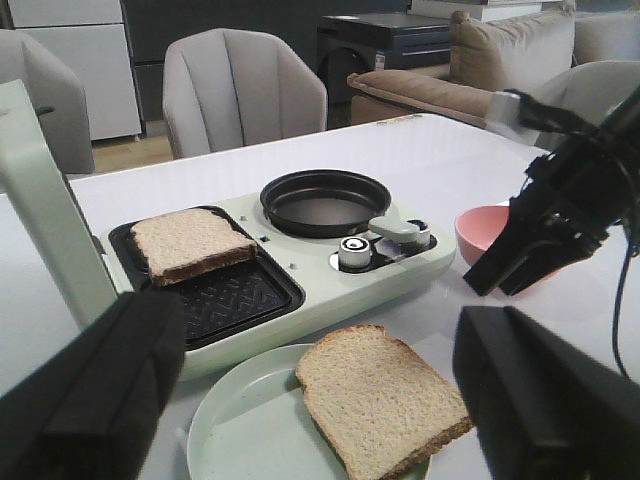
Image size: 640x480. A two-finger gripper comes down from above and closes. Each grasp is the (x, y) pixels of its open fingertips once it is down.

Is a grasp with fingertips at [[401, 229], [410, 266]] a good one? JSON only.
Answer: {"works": true}

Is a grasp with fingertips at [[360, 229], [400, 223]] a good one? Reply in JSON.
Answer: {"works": false, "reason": "slips"}

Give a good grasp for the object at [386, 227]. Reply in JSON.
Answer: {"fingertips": [[374, 249], [416, 242]]}

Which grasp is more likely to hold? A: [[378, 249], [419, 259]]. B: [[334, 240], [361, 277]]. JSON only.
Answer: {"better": "B", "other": "misses"}

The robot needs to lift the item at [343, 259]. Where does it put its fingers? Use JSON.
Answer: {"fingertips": [[331, 249], [379, 264]]}

